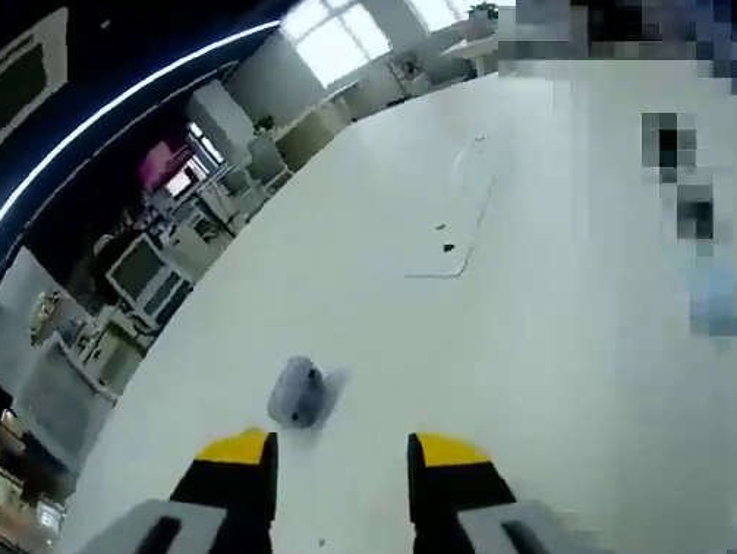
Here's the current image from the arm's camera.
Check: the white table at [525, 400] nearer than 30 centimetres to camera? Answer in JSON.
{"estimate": true}
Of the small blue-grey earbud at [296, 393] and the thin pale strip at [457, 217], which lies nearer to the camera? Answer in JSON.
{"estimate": "small blue-grey earbud"}
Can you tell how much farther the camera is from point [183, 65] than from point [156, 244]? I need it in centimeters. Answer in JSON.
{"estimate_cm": 142.0}
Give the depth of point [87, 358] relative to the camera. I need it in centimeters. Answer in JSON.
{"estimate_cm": 163.6}
